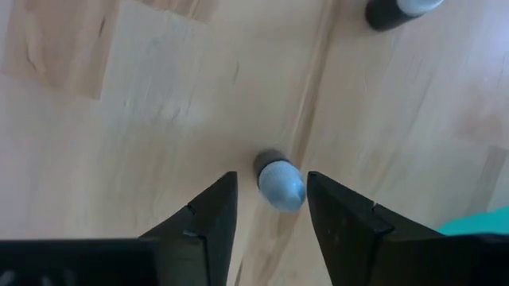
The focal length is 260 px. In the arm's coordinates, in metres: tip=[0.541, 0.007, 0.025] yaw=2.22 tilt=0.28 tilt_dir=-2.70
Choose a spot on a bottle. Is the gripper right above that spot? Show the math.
Bottle: pixel (278, 182)
Where the gripper would land: (278, 185)
Gap right in the image ≈ 0.000 m
Gap up in the image ≈ 0.003 m
Image right, in the arm's axes = (cos(yaw), sin(yaw)) = (cos(2.22), sin(2.22)) = (-0.605, 0.797)
Image up, in the arm's axes = (-sin(yaw), cos(yaw)) = (-0.797, -0.605)
Move = gap right × image right + gap up × image up = 0.000 × (-0.605, 0.797) + 0.003 × (-0.797, -0.605) = (-0.002, -0.002) m
Goal = tip + move = (0.541, 0.007) + (-0.002, -0.002) = (0.539, 0.005) m
Distance to move = √((-0.002)² + (-0.002)²) = 0.003 m
Lined up (within 0.02 m)? 0.003 < 0.02, so yes
